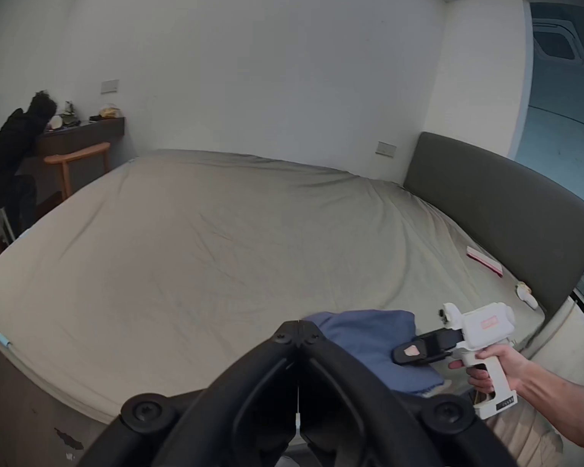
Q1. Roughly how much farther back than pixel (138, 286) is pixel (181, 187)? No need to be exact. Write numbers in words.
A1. forty-three centimetres

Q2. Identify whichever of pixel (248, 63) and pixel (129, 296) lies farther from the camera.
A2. pixel (248, 63)

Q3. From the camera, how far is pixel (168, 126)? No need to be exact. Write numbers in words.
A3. one hundred twenty-three centimetres

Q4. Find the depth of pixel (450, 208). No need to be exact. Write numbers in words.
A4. one hundred thirteen centimetres

